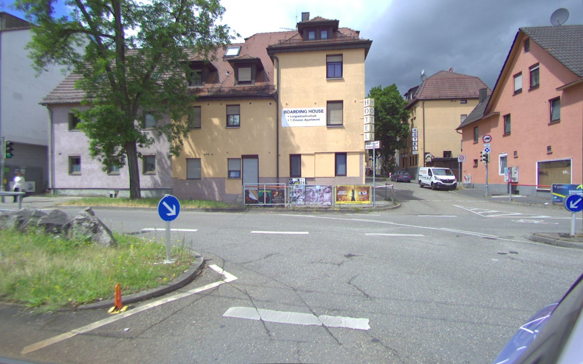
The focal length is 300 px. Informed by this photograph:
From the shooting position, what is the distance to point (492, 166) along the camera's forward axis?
24.5 m

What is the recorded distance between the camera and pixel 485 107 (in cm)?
2648

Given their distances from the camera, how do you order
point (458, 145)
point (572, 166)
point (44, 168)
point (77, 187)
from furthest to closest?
point (458, 145) → point (44, 168) → point (77, 187) → point (572, 166)

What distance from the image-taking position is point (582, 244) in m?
6.53

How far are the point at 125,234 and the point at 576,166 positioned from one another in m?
21.6

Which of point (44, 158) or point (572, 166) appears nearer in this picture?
point (572, 166)

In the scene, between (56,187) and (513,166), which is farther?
(513,166)

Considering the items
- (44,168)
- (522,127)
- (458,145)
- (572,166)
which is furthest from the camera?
(458,145)

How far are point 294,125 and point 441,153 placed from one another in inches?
1205

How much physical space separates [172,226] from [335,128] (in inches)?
427

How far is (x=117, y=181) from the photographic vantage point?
18455 mm

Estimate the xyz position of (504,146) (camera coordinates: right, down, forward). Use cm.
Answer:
(1642, -233, 2287)

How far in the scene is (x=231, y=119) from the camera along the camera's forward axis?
1788cm

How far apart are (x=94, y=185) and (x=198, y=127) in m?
7.54

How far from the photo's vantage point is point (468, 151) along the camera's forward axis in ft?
93.9

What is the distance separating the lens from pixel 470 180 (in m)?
27.6

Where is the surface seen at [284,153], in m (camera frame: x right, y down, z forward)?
(-0.17, -1.39, 17.21)

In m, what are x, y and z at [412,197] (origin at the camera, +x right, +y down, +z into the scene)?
(8.11, 1.20, 19.53)

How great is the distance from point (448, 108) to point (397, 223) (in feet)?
121

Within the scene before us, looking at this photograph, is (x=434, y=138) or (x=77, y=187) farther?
(x=434, y=138)

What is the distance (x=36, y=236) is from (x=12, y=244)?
1.37ft

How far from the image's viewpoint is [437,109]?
4029 centimetres

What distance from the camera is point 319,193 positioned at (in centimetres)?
1373
